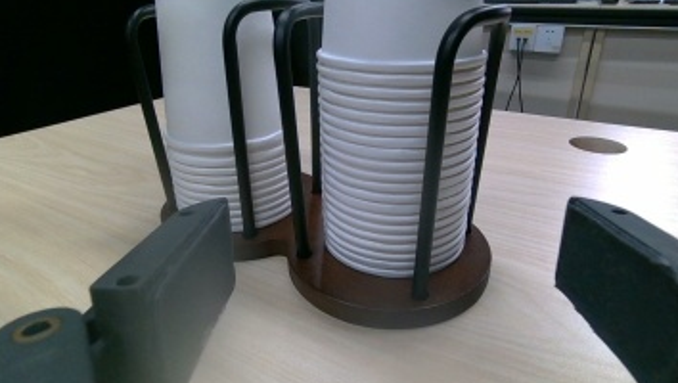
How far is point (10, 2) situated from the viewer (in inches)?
28.02

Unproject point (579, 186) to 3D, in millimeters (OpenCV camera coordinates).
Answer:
(180, -4, 301)

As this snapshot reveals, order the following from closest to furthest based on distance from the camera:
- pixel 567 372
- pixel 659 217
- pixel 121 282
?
pixel 121 282 < pixel 567 372 < pixel 659 217

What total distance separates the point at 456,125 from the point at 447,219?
4.3 centimetres

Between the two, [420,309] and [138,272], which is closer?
[138,272]

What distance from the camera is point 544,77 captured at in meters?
1.423

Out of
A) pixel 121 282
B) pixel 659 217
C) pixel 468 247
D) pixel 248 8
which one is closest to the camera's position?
pixel 121 282

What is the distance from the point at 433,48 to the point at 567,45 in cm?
146.8

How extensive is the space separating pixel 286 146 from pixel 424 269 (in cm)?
8.0

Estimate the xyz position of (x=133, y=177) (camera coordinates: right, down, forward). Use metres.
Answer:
(-0.166, -0.012, 0.344)

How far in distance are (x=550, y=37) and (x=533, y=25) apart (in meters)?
0.069

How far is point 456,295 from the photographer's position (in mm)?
182

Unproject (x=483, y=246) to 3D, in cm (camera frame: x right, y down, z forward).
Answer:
(7.6, 2.9, 21.6)

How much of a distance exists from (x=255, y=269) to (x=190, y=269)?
0.146 meters

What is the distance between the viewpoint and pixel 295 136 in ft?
0.608

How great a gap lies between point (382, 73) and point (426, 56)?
18mm

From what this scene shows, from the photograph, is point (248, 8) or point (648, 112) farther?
point (648, 112)

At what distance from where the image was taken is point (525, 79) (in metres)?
1.460

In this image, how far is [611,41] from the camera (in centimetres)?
128.5

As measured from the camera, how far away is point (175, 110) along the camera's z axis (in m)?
0.220

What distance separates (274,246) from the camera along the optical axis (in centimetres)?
23.3

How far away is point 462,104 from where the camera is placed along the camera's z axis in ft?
0.538

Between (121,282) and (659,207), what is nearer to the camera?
(121,282)
